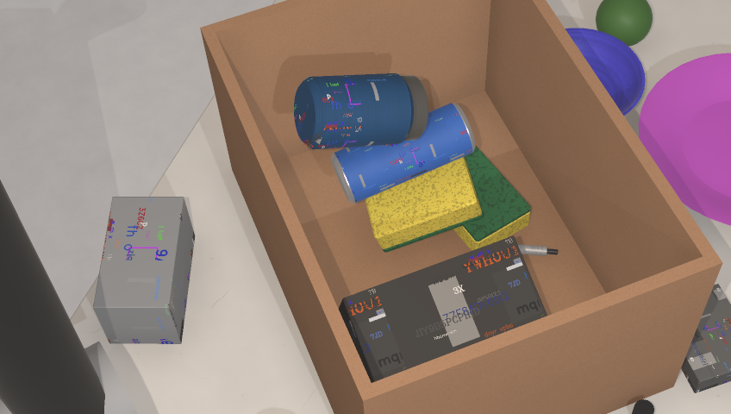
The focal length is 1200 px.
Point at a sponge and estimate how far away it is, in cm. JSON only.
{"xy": [424, 206], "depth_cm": 116.7}
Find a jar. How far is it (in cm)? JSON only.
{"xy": [359, 110], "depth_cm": 106.7}
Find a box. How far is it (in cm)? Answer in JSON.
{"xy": [441, 309], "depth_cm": 106.7}
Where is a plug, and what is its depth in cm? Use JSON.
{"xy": [536, 250], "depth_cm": 118.3}
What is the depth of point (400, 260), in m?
1.194
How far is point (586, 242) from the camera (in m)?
1.168
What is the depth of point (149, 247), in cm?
113.1
